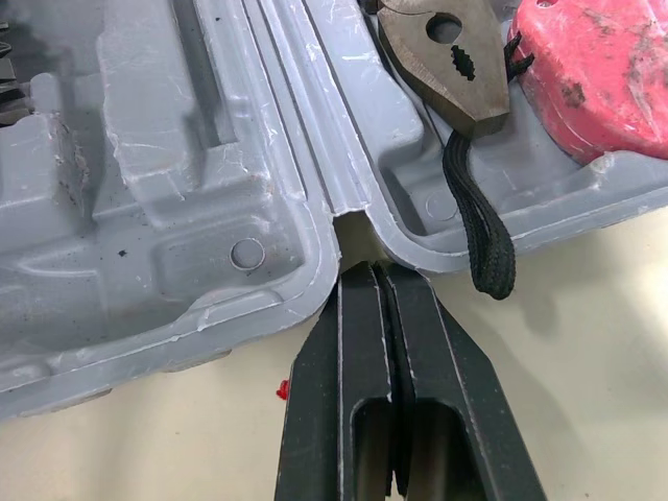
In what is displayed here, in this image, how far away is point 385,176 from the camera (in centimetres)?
10.2

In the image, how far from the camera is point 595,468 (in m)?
0.10

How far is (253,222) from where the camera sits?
0.10 metres

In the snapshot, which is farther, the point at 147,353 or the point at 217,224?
the point at 217,224

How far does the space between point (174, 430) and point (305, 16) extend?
0.371 ft

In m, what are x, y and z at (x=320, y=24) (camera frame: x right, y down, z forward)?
(-0.004, -0.060, 0.108)

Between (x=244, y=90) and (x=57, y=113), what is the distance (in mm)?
58

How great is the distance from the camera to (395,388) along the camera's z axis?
6.1cm

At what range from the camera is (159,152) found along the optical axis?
0.318 ft

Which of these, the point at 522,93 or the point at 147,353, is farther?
the point at 522,93

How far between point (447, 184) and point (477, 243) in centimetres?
2.7

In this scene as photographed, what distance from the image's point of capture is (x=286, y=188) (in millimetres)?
90

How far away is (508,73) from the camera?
0.11m

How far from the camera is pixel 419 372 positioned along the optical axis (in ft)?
0.20

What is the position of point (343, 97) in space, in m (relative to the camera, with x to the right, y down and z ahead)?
(0.002, -0.038, 0.100)

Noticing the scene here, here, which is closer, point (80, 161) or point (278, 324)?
point (278, 324)

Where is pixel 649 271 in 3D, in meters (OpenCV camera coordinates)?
(0.083, 0.005, 0.107)

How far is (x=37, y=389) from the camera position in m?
0.07

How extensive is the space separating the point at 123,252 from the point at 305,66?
0.215ft

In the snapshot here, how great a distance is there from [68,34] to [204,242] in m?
0.09

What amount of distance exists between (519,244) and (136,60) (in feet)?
0.35
